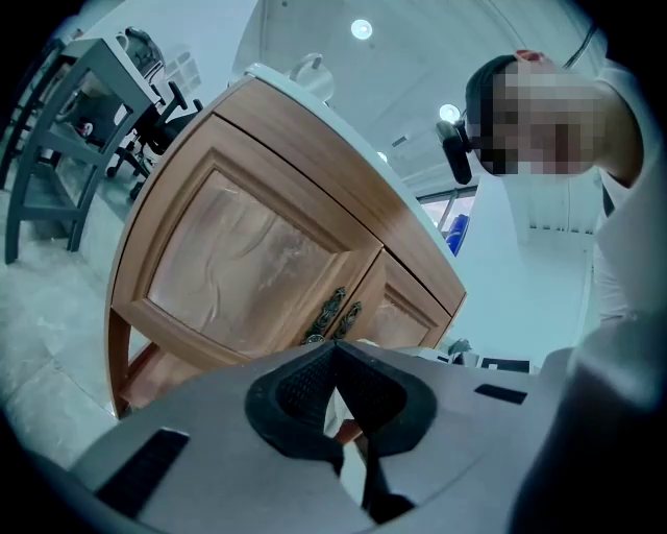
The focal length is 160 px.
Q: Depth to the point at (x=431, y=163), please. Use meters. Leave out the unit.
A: 4.074
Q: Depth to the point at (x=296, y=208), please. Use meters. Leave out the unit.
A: 0.171
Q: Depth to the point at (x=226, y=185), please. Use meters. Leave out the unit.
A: 0.143
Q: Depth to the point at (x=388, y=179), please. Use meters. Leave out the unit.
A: 0.205
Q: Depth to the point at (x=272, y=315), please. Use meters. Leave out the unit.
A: 0.186
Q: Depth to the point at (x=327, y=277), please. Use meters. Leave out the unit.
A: 0.199
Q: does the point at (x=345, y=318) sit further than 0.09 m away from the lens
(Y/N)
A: Y
